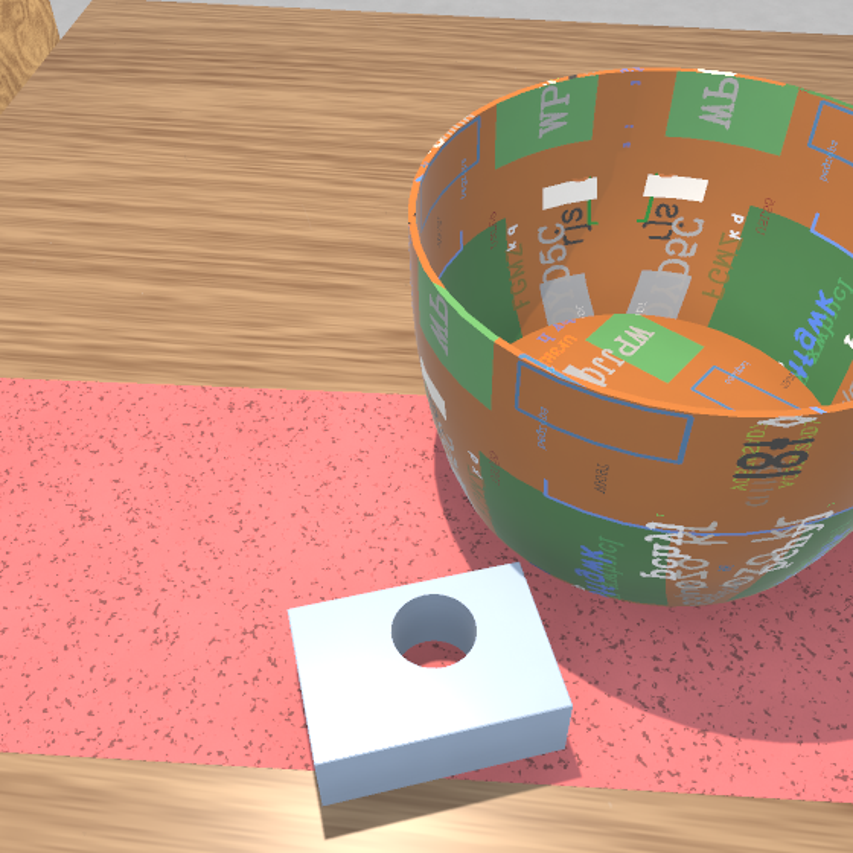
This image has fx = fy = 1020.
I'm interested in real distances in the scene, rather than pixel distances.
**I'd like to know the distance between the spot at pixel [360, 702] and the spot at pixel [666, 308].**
Approximately 306 mm.

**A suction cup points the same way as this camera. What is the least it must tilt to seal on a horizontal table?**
Approximately 43 deg.

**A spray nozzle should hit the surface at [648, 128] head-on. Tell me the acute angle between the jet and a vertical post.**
Approximately 89 deg.

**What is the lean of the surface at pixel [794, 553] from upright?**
Approximately 10 deg.

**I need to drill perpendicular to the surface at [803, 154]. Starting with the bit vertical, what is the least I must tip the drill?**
Approximately 89 deg.

